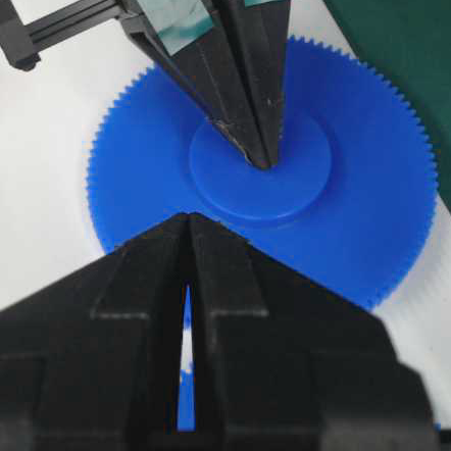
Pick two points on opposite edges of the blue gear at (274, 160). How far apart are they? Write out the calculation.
Actual size ≈ 14.9 cm
Endpoints: (103, 123), (435, 196)
Apparent size = sqrt((435 - 103)^2 + (196 - 123)^2) = 340 px
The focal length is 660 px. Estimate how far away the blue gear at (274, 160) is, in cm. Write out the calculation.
Distance from the camera = focal length * actual size / apparent size = 660 * 14.9 / 340 = 28.9 cm
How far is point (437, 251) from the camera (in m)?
0.29
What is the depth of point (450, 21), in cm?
37.5
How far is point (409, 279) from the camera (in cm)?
28.3
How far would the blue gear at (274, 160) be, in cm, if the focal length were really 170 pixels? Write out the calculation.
Distance from the camera = focal length * actual size / apparent size = 170 * 14.9 / 340 = 7.5 cm
